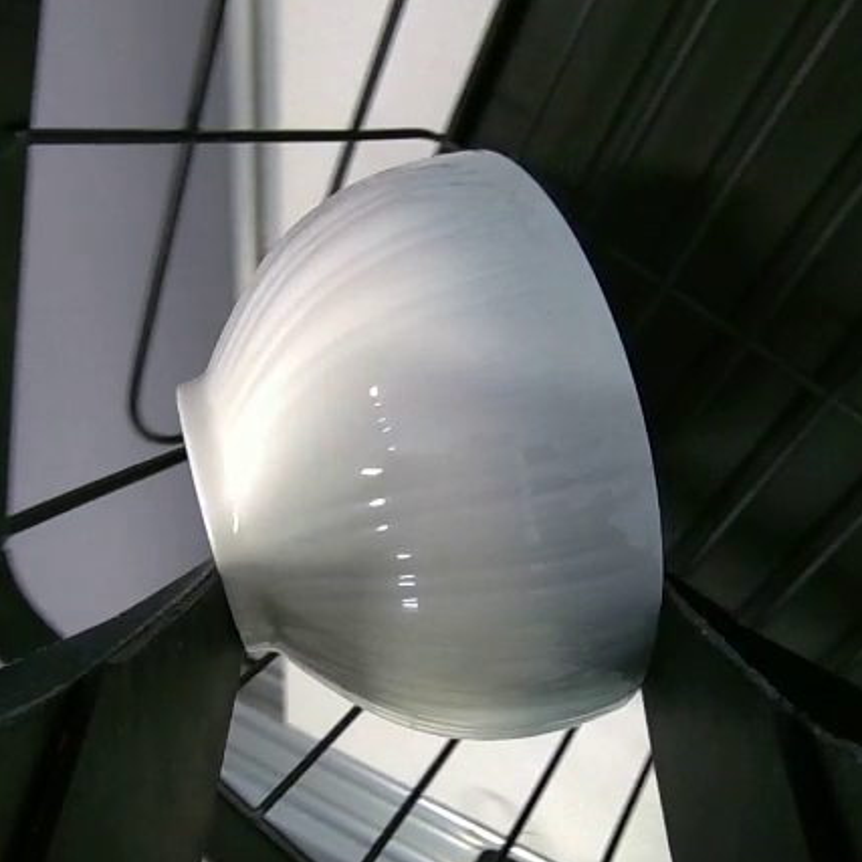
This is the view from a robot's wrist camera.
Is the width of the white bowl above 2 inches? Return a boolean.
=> True
